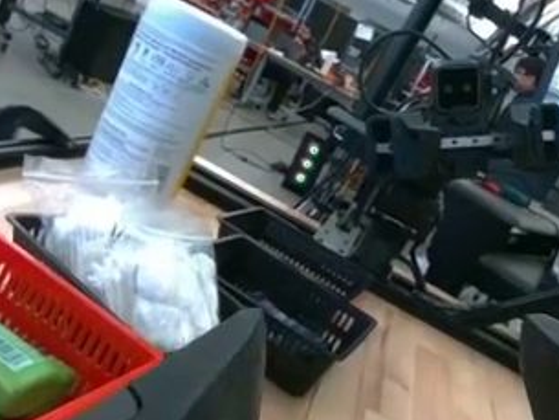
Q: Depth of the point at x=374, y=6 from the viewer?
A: Approx. 133.4 in
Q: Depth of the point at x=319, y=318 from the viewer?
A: Approx. 18.1 in
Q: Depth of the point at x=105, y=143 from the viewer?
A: Approx. 22.9 in
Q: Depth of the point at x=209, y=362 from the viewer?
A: Approx. 3.3 in
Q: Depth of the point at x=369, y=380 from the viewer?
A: Approx. 16.8 in
